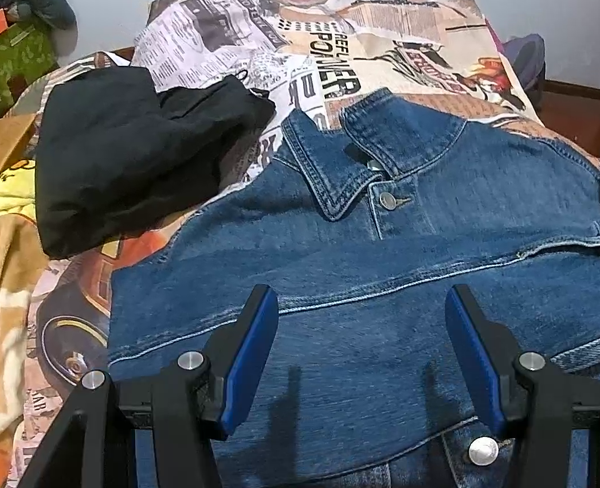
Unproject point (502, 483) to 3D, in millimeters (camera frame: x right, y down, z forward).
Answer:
(90, 123, 123)

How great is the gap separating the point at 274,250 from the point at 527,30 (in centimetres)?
177.8

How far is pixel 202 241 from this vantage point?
11.41 inches

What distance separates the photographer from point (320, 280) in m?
0.23

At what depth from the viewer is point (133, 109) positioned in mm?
371

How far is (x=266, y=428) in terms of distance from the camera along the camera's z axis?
0.17m

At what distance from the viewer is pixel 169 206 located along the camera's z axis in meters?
0.34

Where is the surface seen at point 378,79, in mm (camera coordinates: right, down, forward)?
(84, -184, 359)

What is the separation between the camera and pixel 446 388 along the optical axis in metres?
0.16

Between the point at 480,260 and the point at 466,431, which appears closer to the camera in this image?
the point at 466,431

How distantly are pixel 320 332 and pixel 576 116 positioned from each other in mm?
1943

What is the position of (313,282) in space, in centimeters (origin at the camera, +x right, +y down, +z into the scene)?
(0.9, 2.6, 23.2)

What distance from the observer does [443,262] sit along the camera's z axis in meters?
0.21

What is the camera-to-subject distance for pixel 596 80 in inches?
54.22

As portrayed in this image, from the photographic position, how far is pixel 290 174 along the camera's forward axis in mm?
277

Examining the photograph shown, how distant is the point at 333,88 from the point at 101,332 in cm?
33.9

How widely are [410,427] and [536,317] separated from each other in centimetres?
9.0

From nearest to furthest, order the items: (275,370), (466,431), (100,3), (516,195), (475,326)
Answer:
1. (475,326)
2. (466,431)
3. (275,370)
4. (516,195)
5. (100,3)

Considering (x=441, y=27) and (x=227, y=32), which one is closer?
(x=227, y=32)

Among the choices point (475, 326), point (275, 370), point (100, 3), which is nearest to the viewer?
point (475, 326)

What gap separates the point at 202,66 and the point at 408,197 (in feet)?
1.30

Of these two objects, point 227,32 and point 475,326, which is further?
point 227,32

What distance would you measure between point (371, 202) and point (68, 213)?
29.5cm
